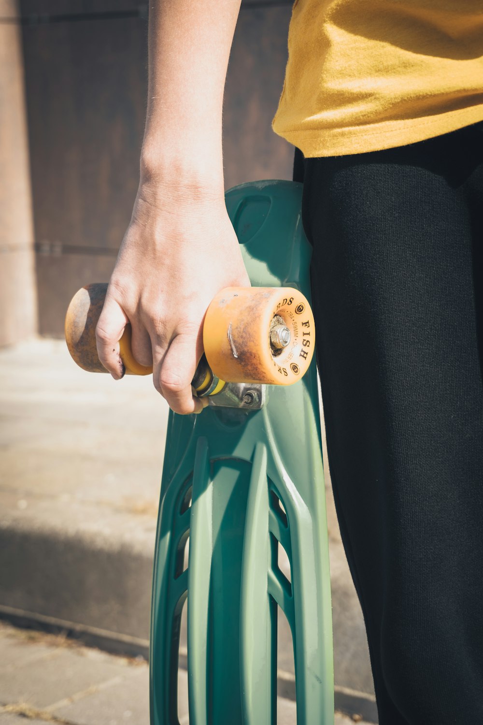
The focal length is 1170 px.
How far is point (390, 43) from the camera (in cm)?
67.5
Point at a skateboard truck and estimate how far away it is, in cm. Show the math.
Location: (228, 341)
Endpoints: (65, 335), (313, 346)
Size in pixels = sqrt((313 - 65)^2 + (346 - 335)^2) = 248 px
True size: about 14.8 cm
Depth = focal length * true size / size in pixels = 1170 * 14.8 / 248 = 69.8 cm
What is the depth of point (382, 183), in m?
0.690
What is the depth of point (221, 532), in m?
0.794
